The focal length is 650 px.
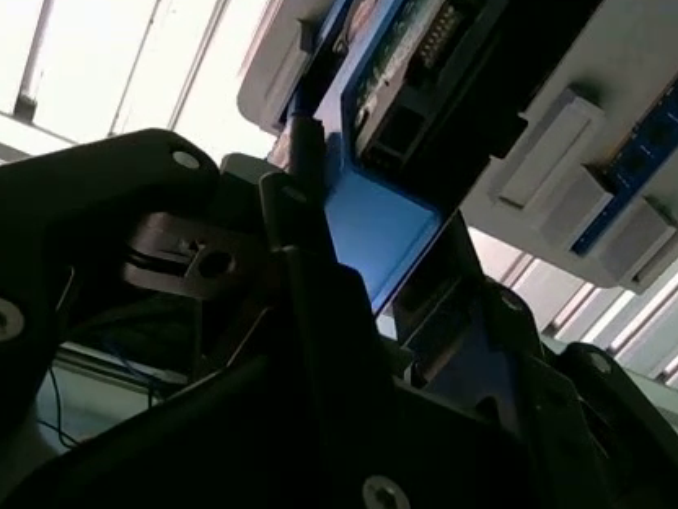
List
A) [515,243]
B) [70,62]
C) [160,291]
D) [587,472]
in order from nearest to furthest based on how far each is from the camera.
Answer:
[587,472], [160,291], [70,62], [515,243]

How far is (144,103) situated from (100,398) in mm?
1172

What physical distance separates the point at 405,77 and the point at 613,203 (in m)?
0.187

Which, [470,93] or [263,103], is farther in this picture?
[263,103]

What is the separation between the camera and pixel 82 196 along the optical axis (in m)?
0.087

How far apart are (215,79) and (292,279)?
7.73 inches

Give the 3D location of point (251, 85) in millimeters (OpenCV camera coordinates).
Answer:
(-35, -68, 259)

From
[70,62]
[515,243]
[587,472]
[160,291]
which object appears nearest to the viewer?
[587,472]

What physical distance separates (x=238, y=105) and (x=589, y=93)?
14.4 centimetres

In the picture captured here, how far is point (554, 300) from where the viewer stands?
1.099ft

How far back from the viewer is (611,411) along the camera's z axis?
0.110 meters

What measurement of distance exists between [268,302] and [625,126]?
0.233 meters

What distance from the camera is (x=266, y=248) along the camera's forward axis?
10.3 centimetres

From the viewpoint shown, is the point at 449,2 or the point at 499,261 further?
the point at 499,261

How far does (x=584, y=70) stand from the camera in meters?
0.260

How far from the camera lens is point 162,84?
0.869 feet

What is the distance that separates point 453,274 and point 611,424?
38 millimetres

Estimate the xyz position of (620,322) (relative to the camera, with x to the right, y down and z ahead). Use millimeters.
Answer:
(147, 35, 343)

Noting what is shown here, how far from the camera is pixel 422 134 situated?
11.7 centimetres

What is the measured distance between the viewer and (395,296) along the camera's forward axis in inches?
5.53

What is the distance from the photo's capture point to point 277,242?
3.86 inches

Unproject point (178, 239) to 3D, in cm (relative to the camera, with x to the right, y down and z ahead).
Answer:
(-2.5, -0.2, 10.1)

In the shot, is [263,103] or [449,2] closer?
[449,2]
